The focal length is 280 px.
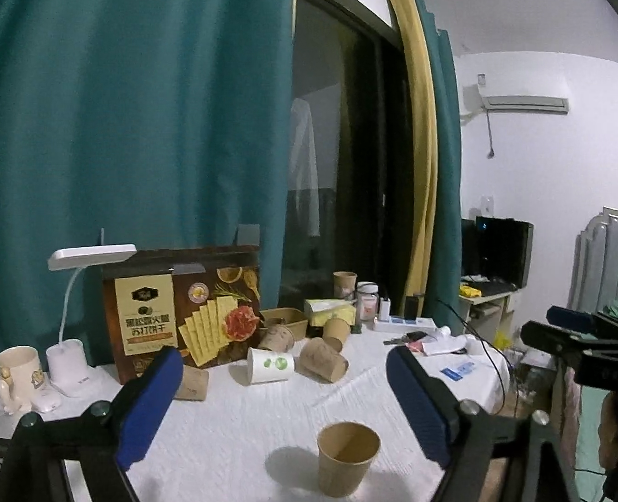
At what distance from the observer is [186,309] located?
1.649 ft

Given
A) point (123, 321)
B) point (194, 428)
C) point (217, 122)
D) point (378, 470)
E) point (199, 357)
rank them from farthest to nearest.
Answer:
point (217, 122)
point (199, 357)
point (123, 321)
point (194, 428)
point (378, 470)

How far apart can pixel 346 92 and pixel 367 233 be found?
83.3 cm

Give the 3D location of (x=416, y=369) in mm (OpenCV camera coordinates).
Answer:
(40, 42, 91)

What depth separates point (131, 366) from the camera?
43.0cm

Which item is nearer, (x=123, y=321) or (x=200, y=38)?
(x=123, y=321)

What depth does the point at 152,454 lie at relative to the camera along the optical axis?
0.888ft

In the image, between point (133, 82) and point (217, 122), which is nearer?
point (133, 82)

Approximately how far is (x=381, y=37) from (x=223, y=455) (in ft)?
6.210

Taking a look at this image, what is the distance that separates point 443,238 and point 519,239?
87.9cm

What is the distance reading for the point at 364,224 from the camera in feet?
4.697

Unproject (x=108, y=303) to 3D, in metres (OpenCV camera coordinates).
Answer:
(-0.353, 0.089, 0.403)

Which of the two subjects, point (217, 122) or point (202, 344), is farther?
point (217, 122)

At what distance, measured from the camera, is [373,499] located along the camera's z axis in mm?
241

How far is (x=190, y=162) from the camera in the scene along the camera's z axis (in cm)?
60.1

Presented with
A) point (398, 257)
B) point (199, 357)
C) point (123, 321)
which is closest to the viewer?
point (123, 321)

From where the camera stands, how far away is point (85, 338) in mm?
465

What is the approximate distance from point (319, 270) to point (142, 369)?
47.85 inches

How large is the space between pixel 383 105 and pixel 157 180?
122.1 cm

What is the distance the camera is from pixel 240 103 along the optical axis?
24.04 inches

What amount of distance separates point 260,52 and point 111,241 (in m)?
0.577

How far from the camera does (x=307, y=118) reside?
158.4cm

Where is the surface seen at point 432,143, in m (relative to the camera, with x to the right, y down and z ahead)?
(0.574, -0.496, 1.146)
